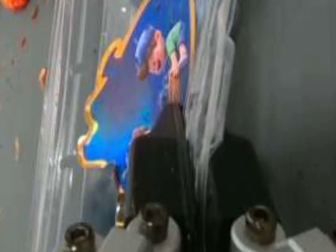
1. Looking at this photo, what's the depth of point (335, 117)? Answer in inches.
4.6 in.
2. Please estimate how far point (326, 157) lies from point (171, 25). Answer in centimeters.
7.0 cm.
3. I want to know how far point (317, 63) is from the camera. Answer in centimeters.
12.4 cm.
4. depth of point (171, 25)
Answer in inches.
6.0 in.
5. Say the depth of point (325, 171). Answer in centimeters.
11.5 cm.
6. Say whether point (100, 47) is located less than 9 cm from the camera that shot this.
No.
